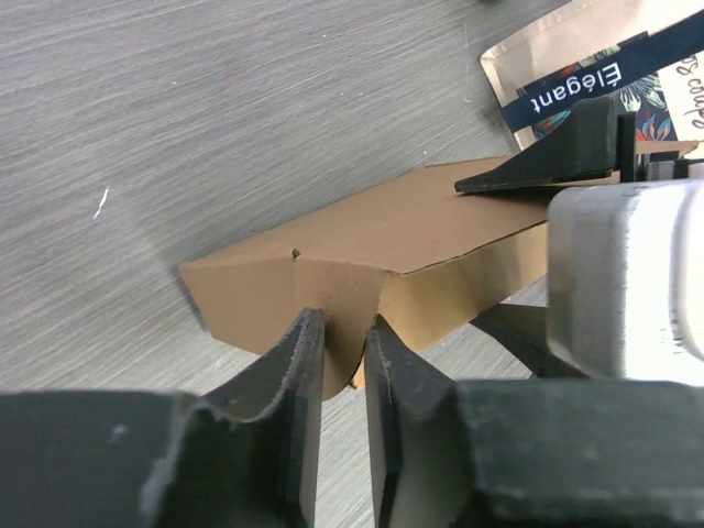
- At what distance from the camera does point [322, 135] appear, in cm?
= 40.4
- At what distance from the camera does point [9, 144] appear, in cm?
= 29.0
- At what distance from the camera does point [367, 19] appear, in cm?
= 44.0
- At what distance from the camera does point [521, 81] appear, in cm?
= 49.0
